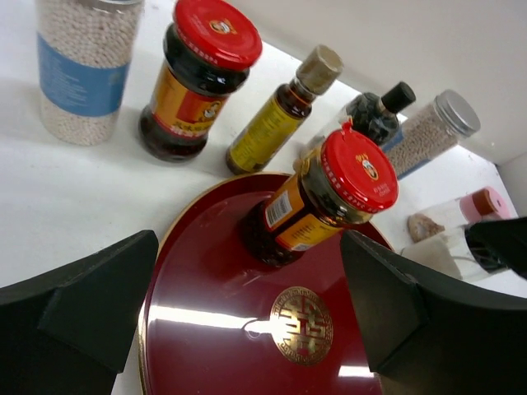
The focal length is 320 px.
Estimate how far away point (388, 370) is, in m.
0.096
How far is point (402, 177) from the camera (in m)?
0.414
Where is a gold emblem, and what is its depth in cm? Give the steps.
Location: (301, 325)
Opposite edges: (296, 286), (306, 364)
Size in the image = sqrt((306 - 296)^2 + (364 - 286)^2) = 79 px
Physical size ≈ 6.9 cm
Distance = focal length * physical size / size in the image = 320 * 6.9 / 79 = 27.9 cm
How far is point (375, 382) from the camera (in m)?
0.106
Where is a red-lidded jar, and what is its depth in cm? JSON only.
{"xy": [317, 201], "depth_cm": 22.4}
